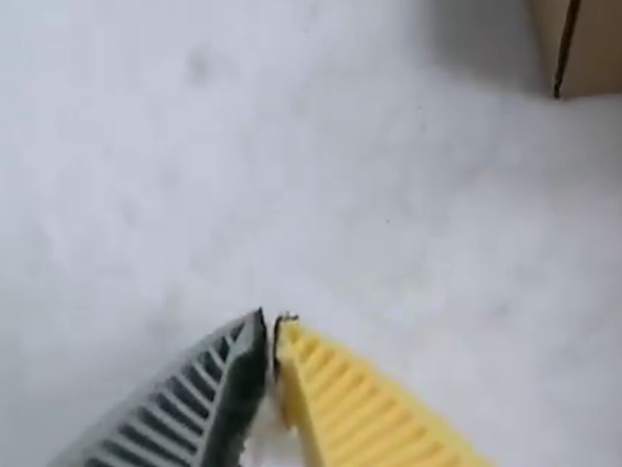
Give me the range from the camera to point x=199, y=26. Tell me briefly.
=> Point x=199, y=26 appears at a camera distance of 22.6 centimeters.
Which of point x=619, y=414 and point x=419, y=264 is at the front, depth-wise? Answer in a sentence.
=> Of point x=619, y=414 and point x=419, y=264, the shallower in depth is point x=619, y=414.
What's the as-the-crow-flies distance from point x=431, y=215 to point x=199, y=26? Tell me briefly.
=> Between point x=431, y=215 and point x=199, y=26, the distance is 10.6 centimeters.
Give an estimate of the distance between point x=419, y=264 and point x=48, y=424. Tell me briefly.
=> Straight-line distance, point x=419, y=264 to point x=48, y=424: 10.5 centimeters.
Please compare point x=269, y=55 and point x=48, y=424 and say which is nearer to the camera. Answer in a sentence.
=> In this photo, of point x=269, y=55 and point x=48, y=424, the one closer to the camera is point x=48, y=424.
